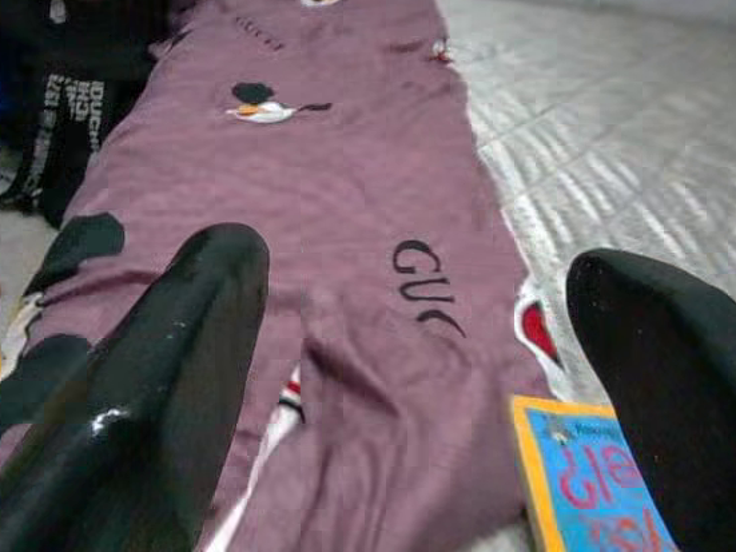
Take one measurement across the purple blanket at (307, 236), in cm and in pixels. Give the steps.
Real size ~ 43.3 cm
Edge pixels: (85, 184), (519, 287)
Size in pixels = sqrt((519 - 85)**2 + (287 - 184)**2) = 446 px
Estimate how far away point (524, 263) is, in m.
0.485
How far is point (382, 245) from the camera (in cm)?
48.8
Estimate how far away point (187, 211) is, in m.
0.495
